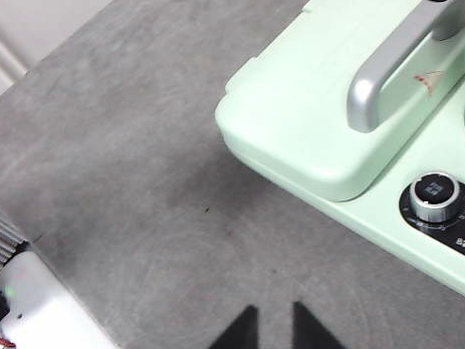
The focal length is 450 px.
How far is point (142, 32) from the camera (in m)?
0.696
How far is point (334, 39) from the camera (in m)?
0.417
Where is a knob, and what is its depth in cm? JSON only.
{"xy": [436, 202], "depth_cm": 31.6}
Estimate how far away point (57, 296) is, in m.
0.482
